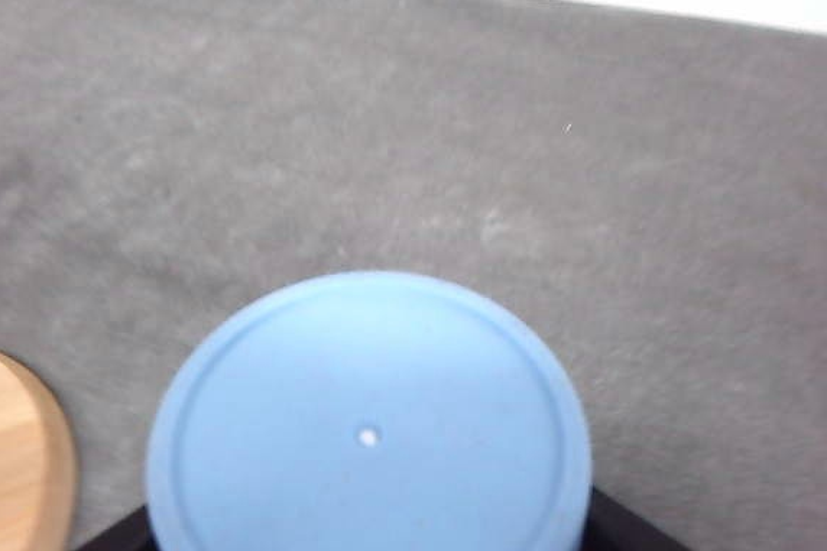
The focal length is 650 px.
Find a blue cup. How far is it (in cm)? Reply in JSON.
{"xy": [369, 470], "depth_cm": 7.9}
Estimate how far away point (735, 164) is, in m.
0.279
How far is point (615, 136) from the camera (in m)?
0.295
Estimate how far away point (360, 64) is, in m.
0.344
